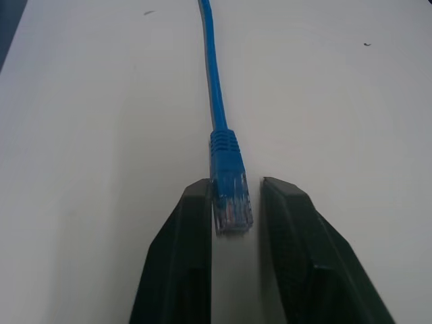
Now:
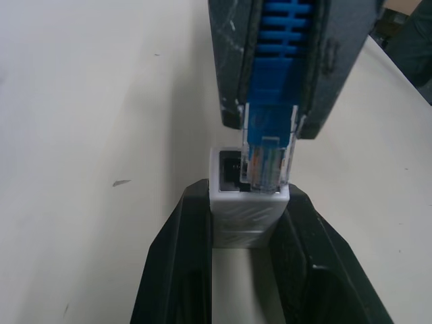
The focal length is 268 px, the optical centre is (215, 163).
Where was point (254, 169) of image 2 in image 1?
moved
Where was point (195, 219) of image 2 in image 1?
on the gripper
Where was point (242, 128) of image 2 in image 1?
moved
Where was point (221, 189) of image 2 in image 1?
moved
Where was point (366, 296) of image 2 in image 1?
on the gripper
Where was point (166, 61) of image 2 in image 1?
out of view
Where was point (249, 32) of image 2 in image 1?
moved
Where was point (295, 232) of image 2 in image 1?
on the gripper
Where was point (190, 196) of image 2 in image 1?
on the gripper
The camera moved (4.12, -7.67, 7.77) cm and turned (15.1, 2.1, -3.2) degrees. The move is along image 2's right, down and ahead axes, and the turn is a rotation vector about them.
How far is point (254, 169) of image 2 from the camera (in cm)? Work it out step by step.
In image 1: it moved, so can't triangulate
Depth: about 6.4 cm
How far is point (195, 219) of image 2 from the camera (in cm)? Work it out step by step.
In image 1: it moves with the camera, so can't triangulate
Depth: about 6.7 cm
